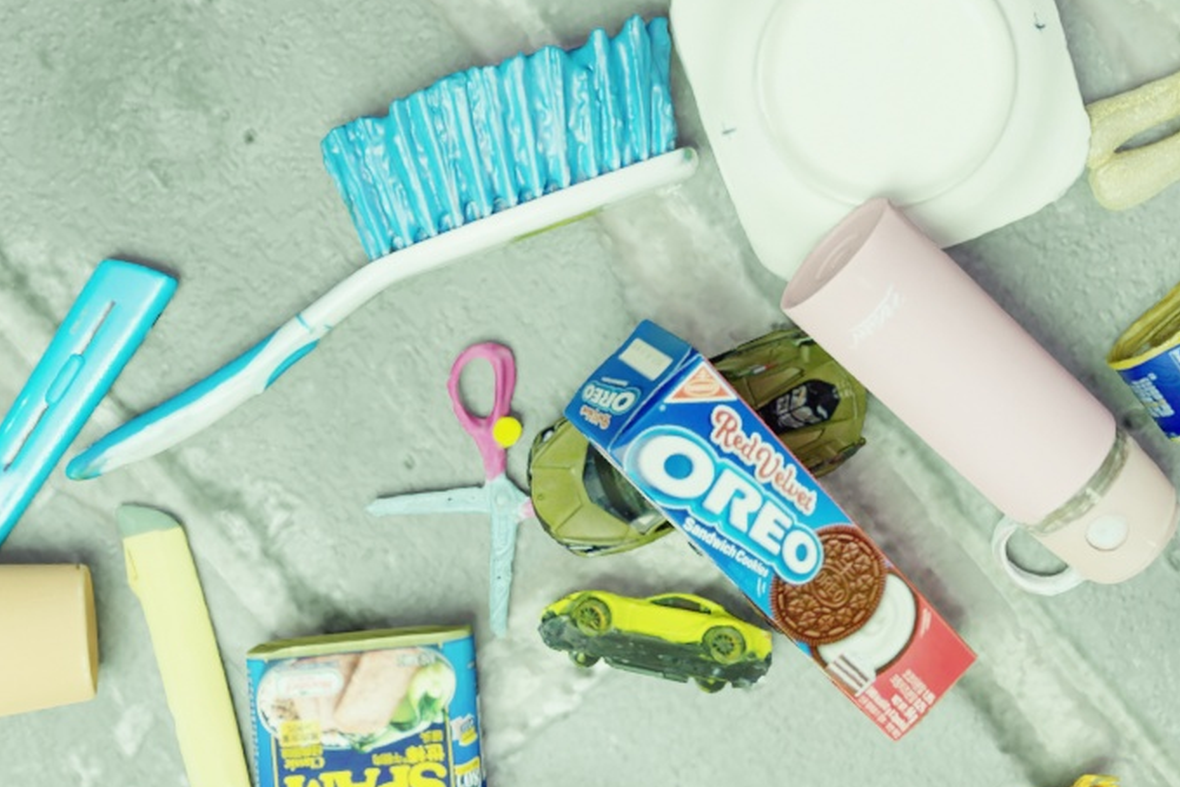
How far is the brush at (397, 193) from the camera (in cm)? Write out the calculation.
Edges: (67, 478), (695, 152)
Real size across the view ≈ 30.9 cm
Size in the image = √((695 − 67)² + (478 − 152)²) = 708 px
Focal length ≈ 1590 px
Distance = focal length × real size / size in the image = 1590 × 30.9 / 708 = 69.4 cm
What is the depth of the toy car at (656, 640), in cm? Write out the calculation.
Edges: (542, 612), (771, 658)
Real size across the view ≈ 10.4 cm
Size in the image = √((771 − 542)² + (658 − 612)²) = 234 px
Distance = focal length × real size / size in the image = 1590 × 10.4 / 234 = 70.7 cm
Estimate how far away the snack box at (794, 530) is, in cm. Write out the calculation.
Edges: (607, 360), (943, 695)
Real size across the view ≈ 20.0 cm
Size in the image = √((943 − 607)² + (695 − 360)²) = 474 px
Distance = focal length × real size / size in the image = 1590 × 20.0 / 474 = 67.1 cm
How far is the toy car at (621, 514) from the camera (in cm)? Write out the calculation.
Edges: (535, 514), (856, 382)
Real size across the view ≈ 15.4 cm
Size in the image = √((856 − 535)² + (514 − 382)²) = 347 px
Distance = focal length × real size / size in the image = 1590 × 15.4 / 347 = 70.6 cm
